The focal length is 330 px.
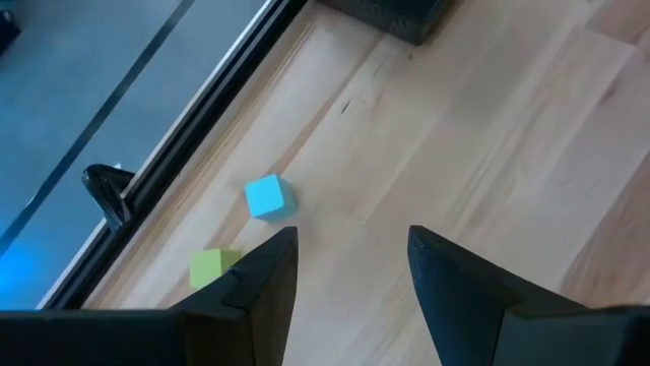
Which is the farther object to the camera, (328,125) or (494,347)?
(328,125)

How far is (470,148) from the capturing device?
26.3 centimetres

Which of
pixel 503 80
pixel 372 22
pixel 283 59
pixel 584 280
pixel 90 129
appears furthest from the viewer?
pixel 90 129

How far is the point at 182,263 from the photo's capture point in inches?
12.05

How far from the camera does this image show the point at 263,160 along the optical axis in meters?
0.309

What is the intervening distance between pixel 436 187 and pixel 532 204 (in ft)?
0.228

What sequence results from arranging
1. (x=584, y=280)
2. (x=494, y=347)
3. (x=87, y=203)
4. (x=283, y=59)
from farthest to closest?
(x=87, y=203), (x=283, y=59), (x=584, y=280), (x=494, y=347)

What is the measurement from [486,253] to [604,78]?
0.162 metres

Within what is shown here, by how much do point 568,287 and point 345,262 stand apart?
0.516ft

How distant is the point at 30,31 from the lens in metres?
1.904

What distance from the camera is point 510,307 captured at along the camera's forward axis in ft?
0.191

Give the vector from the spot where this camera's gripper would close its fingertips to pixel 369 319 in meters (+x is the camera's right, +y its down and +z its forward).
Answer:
(0.022, 0.084, 0.143)

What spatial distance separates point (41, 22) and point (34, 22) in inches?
2.29

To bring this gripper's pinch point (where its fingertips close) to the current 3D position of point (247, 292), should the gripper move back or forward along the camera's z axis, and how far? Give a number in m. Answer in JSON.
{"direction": "back", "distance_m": 0.046}

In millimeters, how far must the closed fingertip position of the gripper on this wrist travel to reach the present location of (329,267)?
168

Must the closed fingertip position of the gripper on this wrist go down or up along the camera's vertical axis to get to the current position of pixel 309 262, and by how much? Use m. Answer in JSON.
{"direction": "down", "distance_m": 0.045}

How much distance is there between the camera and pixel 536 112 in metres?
0.256

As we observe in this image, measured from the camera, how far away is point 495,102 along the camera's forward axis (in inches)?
10.48

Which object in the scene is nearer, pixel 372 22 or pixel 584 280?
pixel 584 280

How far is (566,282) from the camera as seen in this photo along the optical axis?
0.738 feet

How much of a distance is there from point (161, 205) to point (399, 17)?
27.9 centimetres

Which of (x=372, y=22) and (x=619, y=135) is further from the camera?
(x=372, y=22)

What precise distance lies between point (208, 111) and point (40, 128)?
1.948 metres

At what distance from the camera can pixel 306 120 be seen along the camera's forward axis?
307mm

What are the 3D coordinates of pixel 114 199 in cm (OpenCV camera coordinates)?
(-20.4, 1.3, 31.2)

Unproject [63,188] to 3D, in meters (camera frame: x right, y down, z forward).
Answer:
(-1.260, 0.012, 1.554)

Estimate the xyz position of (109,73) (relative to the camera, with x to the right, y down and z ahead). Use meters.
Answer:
(-1.112, -0.572, 1.660)
